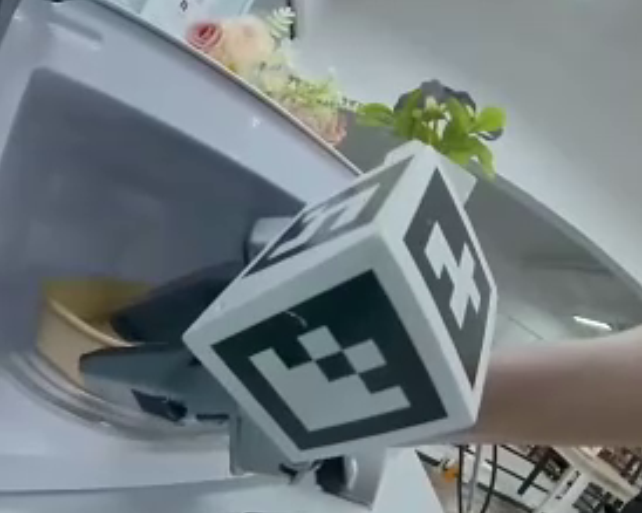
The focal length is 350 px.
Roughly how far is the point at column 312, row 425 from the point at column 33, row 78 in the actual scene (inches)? 6.1in.
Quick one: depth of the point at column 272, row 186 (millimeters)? 184mm.
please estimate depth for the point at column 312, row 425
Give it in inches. 4.0in.
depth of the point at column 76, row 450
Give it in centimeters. 14.5cm.
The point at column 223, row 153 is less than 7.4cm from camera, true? No.
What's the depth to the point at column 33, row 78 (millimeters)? 100mm.
